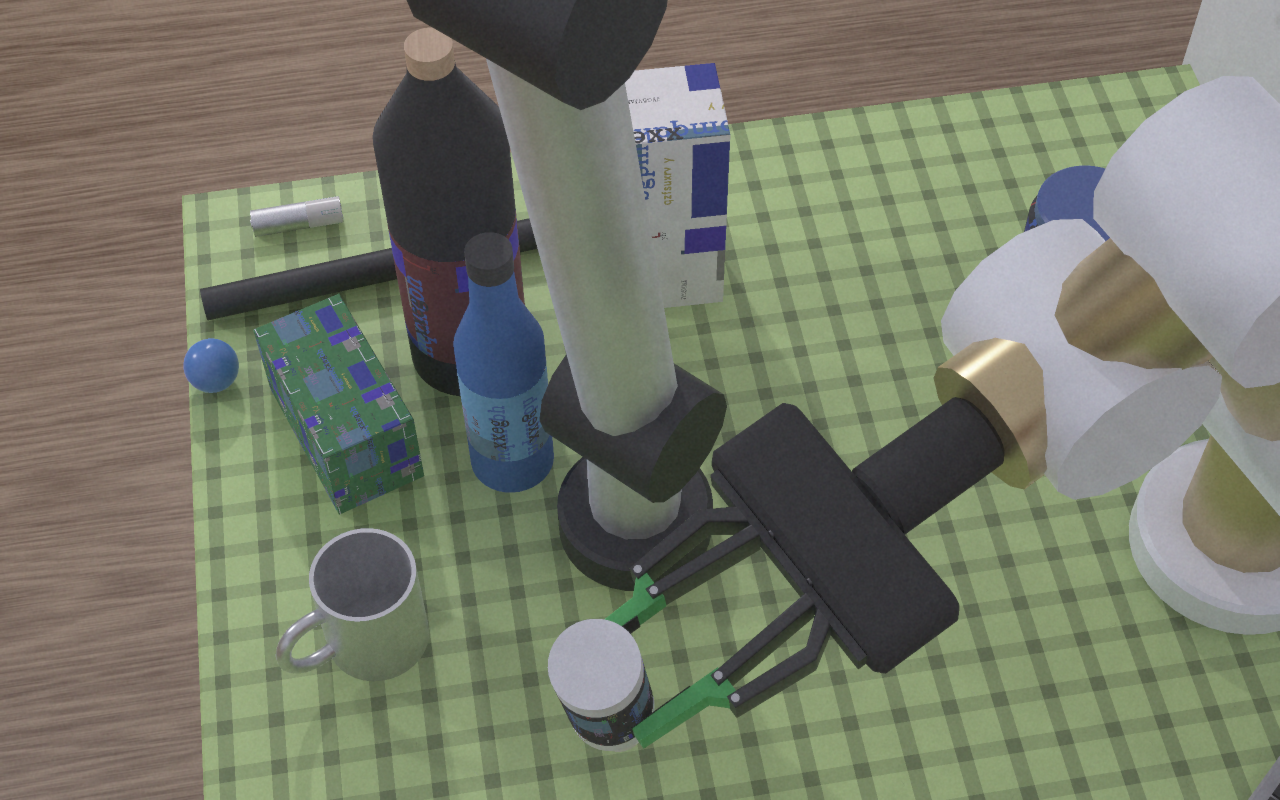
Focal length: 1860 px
Depth to the box at <340, 403>, please.
[a] 1.28m
[b] 0.28m
[c] 0.13m
[d] 0.60m
Answer: [a]
Depth to the ball at <211, 365>, please.
[a] 2.65m
[b] 0.69m
[c] 1.35m
[d] 5.21m
Answer: [c]
Depth to the bottle at <601, 683>, please.
[a] 0.58m
[b] 1.51m
[c] 0.93m
[d] 0.36m
Answer: [c]
Depth to the point at <1013, 190>, please.
[a] 2.40m
[b] 1.49m
[c] 0.92m
[d] 0.57m
Answer: [b]
Depth to the point at <866, 678>, please.
[a] 7.71m
[b] 4.19m
[c] 2.28m
[d] 1.24m
Answer: [d]
Depth to the point at <810, 72>, please.
[a] 1.25m
[b] 2.63m
Answer: [b]
Does the point at <383, 233> appear closer to the camera than the point at <477, 360> in this picture?
[a] No
[b] Yes
Answer: [a]
I'd like to know the distance between the bottle at <601, 683> and the ball at <211, 365>.
[a] 1.02m
[b] 0.53m
Answer: [b]
